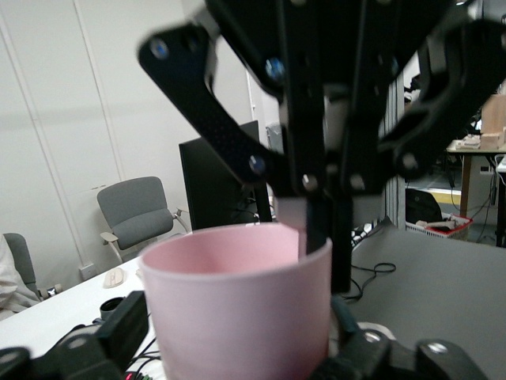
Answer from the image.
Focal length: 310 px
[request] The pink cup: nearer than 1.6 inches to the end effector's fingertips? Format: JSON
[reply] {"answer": false}
